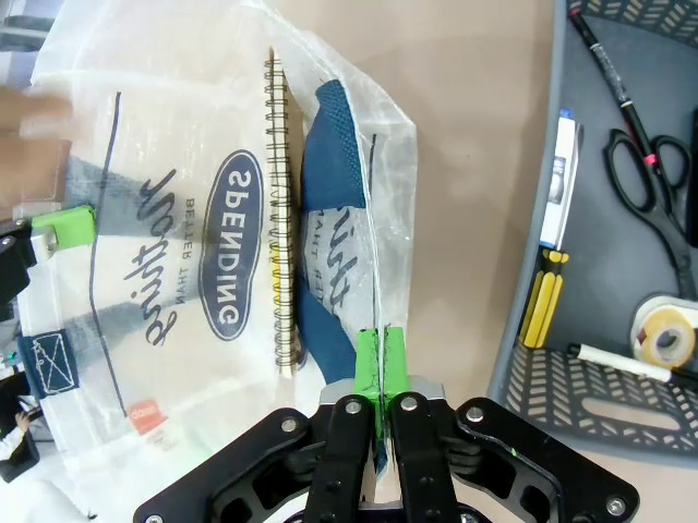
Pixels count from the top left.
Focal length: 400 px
<question>How far into the scene is the point at (549, 70), counting from the camera (millimeters)?</question>
<answer>277 mm</answer>
<question>Is the point at (420, 509) located more distant from the camera compared to the point at (307, 427)? True or false?</question>
<answer>false</answer>
<question>From the camera, how far is the point at (452, 389) (millimeters)?</question>
<answer>336 mm</answer>
<question>Distance from camera: which is greater, the point at (687, 229) or the point at (278, 438)?</question>
<answer>the point at (687, 229)</answer>
<question>Depth estimate for the point at (615, 291), please. Answer in millimeters.</question>
<answer>276 mm</answer>
